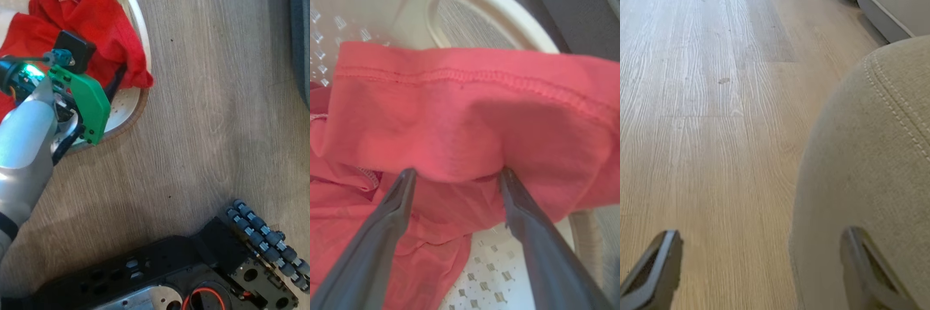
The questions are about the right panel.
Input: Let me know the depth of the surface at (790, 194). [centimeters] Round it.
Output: The camera is 68 cm from the surface at (790, 194).
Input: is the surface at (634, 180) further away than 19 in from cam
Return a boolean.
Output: True
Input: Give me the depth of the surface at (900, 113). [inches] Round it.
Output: The depth is 10 in.
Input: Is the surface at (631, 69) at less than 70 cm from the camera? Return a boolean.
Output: False
